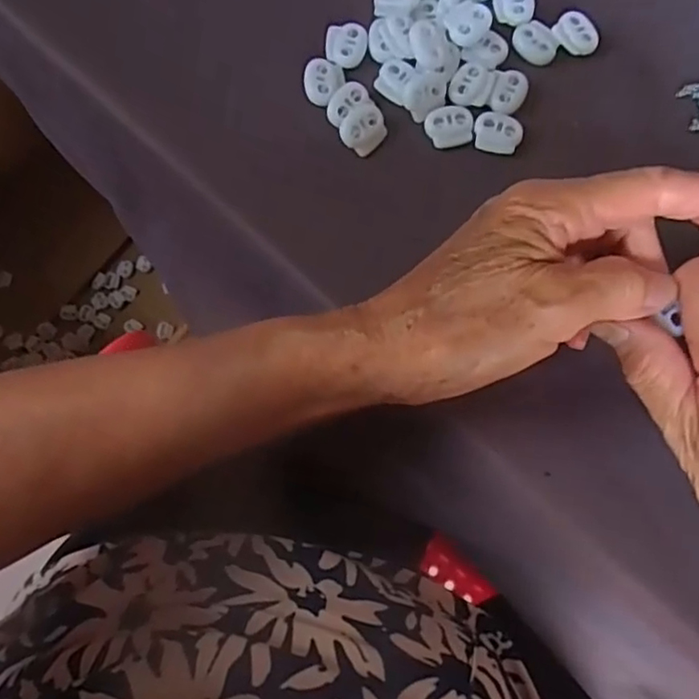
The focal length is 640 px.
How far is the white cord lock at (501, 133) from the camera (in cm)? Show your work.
Edge pixels: (474, 133), (523, 133)
Real size: about 2.3 cm
Size in the image = 523 - 474 = 49 px
Depth = focal length * real size / size in the image = 640 * 2.3 / 49 = 30.0 cm
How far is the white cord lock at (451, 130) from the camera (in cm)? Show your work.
Edge pixels: (423, 127), (473, 127)
Real size: about 2.3 cm
Size in the image = 473 - 423 = 50 px
Depth = focal length * real size / size in the image = 640 * 2.3 / 50 = 29.4 cm
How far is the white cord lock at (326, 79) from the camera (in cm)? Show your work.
Edge pixels: (323, 58), (323, 107)
Real size: about 2.3 cm
Size in the image = 107 - 58 = 49 px
Depth = focal length * real size / size in the image = 640 * 2.3 / 49 = 30.0 cm
